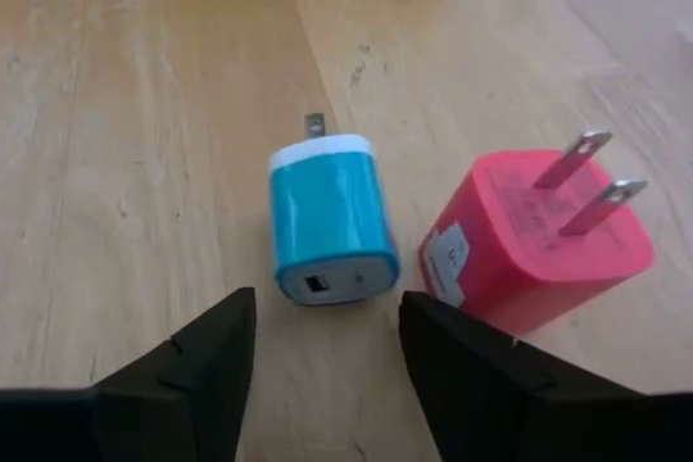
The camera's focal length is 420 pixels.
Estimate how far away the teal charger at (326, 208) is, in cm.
10.0
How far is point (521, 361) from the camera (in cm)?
6.6
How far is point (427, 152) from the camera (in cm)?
14.8
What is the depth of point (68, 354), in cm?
10.3
